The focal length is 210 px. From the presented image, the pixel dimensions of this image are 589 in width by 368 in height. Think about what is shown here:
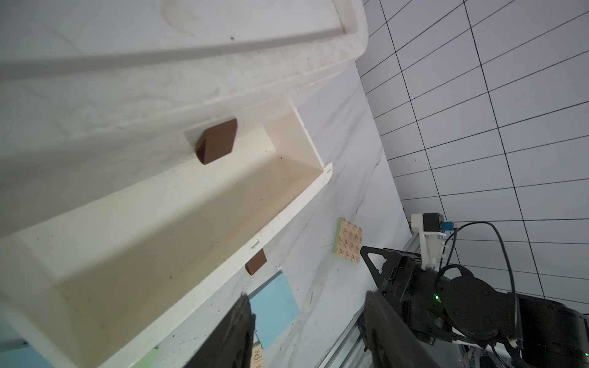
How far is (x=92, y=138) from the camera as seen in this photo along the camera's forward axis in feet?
0.204

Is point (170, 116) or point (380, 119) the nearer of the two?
point (170, 116)

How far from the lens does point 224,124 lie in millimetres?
122

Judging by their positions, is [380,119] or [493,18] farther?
[380,119]

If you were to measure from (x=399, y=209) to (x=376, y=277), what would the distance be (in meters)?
0.335

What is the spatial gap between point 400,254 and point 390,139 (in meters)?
0.430

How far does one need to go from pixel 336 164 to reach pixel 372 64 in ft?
1.173

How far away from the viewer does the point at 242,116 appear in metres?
0.131

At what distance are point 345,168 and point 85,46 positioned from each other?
0.476 m

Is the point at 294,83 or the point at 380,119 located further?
the point at 380,119

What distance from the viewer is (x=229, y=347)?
0.222 feet

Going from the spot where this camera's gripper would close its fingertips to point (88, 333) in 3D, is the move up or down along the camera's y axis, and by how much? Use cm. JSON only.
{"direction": "down", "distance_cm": 4.9}

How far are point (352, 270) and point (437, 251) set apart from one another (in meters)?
0.187

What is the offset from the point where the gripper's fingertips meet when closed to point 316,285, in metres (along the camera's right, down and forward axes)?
(0.022, 0.133, 0.308)

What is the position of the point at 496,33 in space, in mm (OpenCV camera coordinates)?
(405, -301, 437)

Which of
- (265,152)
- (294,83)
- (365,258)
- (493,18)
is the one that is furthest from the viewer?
(493,18)

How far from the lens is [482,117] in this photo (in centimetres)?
49.5

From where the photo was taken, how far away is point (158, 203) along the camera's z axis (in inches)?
7.77

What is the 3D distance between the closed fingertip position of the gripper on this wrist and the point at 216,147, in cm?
10.5

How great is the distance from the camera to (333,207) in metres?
0.463

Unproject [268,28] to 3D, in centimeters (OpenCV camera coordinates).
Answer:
(-1.9, -7.8, 11.0)

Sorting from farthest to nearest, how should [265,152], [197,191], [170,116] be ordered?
[265,152], [197,191], [170,116]

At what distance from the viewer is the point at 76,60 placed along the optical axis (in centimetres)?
6.3

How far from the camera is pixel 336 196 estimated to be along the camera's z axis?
47.6 cm

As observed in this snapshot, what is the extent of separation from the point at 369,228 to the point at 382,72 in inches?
17.09

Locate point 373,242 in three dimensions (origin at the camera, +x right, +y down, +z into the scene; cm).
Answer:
(17.9, 14.1, 53.6)

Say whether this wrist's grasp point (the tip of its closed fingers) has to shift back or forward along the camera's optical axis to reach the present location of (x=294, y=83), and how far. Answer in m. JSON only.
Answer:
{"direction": "forward", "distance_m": 0.026}
